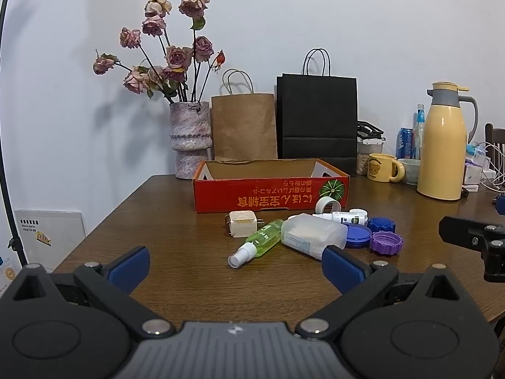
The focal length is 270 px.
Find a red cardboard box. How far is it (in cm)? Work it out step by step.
Position in the image: (271, 193)
Opposite edges: (193, 187), (350, 183)
Size in pixels = √((350 - 193)² + (187 - 183)²) = 157 px
Real size ≈ 32.9 cm
Depth = focal length × real size / size in pixels = 270 × 32.9 / 157 = 56.6 cm
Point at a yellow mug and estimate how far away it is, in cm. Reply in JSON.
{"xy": [381, 167], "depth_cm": 75.4}
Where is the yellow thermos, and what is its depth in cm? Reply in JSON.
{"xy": [444, 142], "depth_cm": 53.4}
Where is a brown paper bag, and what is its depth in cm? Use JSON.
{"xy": [243, 126], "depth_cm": 84.9}
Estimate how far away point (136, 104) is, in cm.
88.6
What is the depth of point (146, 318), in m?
0.062
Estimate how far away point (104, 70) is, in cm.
70.2
